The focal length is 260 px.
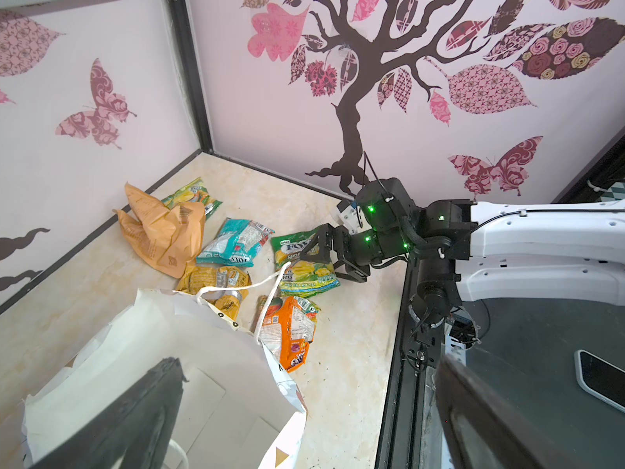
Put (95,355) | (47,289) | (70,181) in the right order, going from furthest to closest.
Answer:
(70,181)
(47,289)
(95,355)

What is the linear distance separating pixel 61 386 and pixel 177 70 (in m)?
0.785

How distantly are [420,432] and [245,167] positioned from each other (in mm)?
737

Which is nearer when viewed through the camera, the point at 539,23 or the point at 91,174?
the point at 539,23

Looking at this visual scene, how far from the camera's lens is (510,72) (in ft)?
1.643

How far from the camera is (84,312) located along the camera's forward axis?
49.9 centimetres

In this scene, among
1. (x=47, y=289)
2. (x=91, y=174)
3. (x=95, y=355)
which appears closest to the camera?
(x=95, y=355)

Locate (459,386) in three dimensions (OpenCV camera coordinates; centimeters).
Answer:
(4.5, 4.3, 8.3)

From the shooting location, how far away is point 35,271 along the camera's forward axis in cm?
55.1

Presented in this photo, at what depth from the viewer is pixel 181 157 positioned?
0.846 m

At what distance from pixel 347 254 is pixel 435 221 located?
0.154 m

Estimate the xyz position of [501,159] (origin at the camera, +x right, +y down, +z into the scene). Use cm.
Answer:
(43.4, -16.2, 60.8)

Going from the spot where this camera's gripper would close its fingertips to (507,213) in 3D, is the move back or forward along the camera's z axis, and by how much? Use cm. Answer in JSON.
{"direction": "forward", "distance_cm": 24.8}

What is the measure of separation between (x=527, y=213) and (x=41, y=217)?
2.836 ft

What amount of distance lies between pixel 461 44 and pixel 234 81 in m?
0.562

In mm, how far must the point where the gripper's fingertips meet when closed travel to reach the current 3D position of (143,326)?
249

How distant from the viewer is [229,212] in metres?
0.696

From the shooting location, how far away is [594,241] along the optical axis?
0.302 meters

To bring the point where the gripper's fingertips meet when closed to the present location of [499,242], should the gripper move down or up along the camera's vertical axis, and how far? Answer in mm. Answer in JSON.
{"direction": "up", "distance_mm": 37}

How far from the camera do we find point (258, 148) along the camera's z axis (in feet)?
2.785

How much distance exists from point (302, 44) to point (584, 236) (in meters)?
0.613

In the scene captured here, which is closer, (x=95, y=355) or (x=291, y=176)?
(x=95, y=355)

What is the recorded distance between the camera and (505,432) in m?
0.066

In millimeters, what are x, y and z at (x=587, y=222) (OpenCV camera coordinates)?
(303, -13, 297)

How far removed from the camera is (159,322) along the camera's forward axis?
28.9 cm

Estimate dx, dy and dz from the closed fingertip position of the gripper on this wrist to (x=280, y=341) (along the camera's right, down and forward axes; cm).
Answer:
(-5.3, 12.6, 36.9)

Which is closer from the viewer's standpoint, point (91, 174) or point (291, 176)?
point (91, 174)
